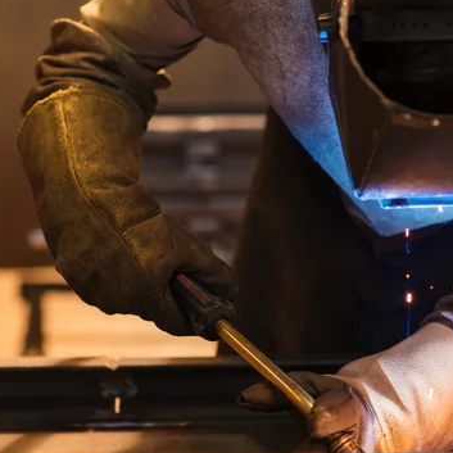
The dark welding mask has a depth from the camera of 137 cm.
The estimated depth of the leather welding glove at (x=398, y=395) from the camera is 167 cm.
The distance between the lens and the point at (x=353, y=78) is 138 cm.
